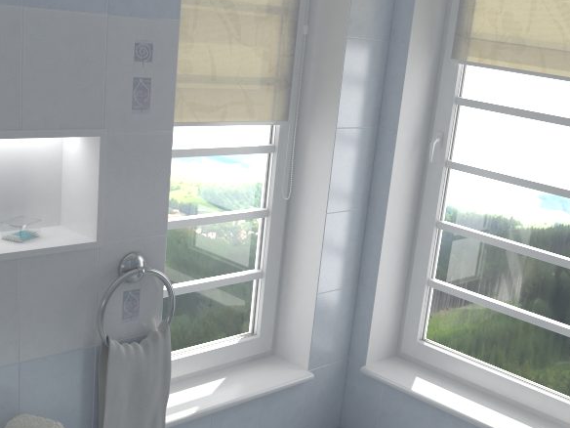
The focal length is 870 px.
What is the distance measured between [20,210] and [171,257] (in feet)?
2.05

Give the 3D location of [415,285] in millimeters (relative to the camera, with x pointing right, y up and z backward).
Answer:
(556, -305, -3654)

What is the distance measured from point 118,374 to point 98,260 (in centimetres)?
37

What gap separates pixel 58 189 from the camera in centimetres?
276

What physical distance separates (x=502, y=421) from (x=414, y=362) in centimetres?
59

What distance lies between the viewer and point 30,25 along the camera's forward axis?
93.4 inches

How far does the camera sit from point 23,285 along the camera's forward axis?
2.53 metres

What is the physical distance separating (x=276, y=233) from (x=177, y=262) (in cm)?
48

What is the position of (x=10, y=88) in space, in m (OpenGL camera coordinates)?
(-0.72, 0.33, -2.37)

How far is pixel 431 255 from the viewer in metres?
3.59

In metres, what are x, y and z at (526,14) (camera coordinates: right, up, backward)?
(0.88, 0.73, -3.16)

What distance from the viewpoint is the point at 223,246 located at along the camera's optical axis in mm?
3317

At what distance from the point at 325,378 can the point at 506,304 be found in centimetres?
83

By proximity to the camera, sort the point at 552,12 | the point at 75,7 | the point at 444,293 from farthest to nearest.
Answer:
the point at 444,293
the point at 552,12
the point at 75,7

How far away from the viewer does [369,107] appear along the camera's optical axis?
11.2 ft

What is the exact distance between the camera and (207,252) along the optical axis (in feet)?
10.7

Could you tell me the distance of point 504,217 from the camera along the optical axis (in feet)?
10.9

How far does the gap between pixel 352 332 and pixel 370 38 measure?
122 centimetres

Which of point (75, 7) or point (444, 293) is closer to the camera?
point (75, 7)

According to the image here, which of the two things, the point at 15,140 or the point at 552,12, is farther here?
the point at 552,12

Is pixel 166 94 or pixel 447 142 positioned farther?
pixel 447 142

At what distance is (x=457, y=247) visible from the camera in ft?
11.5

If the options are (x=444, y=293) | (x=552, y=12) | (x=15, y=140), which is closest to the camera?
(x=15, y=140)
